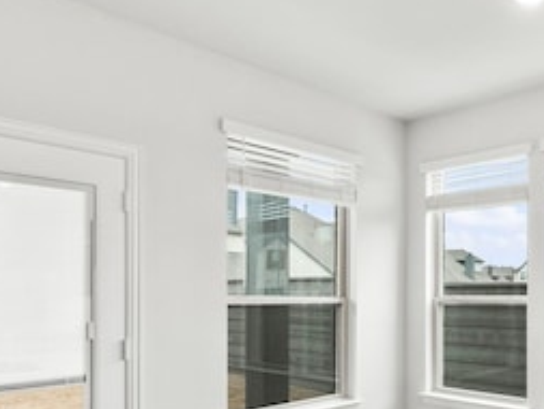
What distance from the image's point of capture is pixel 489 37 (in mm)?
3196

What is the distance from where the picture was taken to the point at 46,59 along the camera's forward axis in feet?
10.6

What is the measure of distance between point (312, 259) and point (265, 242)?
0.43 meters

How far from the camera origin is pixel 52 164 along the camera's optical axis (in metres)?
3.15

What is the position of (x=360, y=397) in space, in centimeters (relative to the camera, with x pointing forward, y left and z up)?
(420, -65, -142)

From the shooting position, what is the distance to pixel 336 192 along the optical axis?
14.0 feet

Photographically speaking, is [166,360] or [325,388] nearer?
[166,360]

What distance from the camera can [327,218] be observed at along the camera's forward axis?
433 cm

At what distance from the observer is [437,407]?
421 centimetres

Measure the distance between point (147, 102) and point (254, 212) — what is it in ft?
2.87

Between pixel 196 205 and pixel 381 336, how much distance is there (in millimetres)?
1778

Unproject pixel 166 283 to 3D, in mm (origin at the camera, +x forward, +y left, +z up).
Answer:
(3425, 535, -446)

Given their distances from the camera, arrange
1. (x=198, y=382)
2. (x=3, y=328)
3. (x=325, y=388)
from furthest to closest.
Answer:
(x=325, y=388)
(x=198, y=382)
(x=3, y=328)

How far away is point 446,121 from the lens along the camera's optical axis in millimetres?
4461

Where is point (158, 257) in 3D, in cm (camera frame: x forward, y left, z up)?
(342, 57, -30)

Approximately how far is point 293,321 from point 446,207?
1453 mm

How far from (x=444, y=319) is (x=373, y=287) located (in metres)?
0.63

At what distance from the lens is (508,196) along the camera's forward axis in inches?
155

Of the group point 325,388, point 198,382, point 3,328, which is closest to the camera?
point 3,328

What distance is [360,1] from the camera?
2.99 meters

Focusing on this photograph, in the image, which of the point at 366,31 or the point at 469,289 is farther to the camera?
the point at 469,289

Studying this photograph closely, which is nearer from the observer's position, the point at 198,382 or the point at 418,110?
the point at 198,382

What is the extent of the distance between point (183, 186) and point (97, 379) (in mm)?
1120
